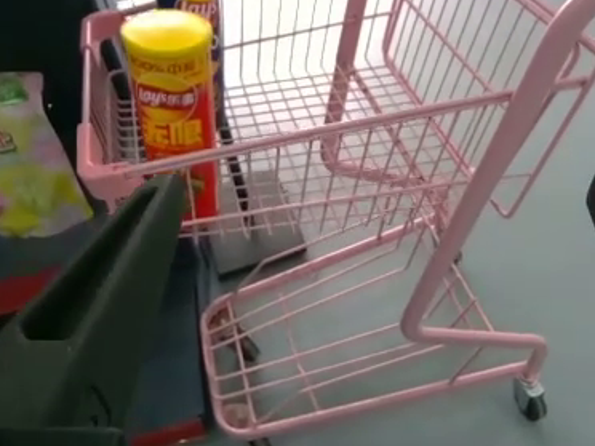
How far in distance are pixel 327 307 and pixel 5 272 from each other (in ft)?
2.20

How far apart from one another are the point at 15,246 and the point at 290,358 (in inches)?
22.53

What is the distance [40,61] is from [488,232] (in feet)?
3.31

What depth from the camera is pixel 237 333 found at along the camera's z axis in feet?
3.55

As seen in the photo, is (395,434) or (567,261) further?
(567,261)

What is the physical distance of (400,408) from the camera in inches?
40.16

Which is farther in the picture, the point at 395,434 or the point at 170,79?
the point at 395,434

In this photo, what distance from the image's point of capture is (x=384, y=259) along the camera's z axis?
124.1 cm

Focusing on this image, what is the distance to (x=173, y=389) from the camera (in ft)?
3.16

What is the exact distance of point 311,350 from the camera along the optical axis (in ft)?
3.57

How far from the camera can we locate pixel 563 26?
38.7cm

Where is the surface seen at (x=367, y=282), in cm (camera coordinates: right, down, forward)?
(16.1, 13.8, 121.2)

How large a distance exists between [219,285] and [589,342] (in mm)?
819

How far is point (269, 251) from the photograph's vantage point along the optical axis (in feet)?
4.15

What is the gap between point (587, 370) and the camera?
104.2 centimetres

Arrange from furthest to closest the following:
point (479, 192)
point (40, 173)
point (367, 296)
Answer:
point (367, 296) → point (40, 173) → point (479, 192)

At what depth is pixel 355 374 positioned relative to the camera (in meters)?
1.06

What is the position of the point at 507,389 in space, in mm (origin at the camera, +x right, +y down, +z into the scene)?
(421, 335, 1029)

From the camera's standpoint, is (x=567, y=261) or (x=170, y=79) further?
(x=567, y=261)

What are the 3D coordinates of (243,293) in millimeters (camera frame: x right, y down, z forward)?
(-108, 145, 1090)

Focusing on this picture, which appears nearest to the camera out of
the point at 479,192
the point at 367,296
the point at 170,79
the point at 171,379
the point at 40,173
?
the point at 170,79

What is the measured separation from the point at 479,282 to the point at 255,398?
0.56 metres

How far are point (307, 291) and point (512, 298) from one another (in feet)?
1.53
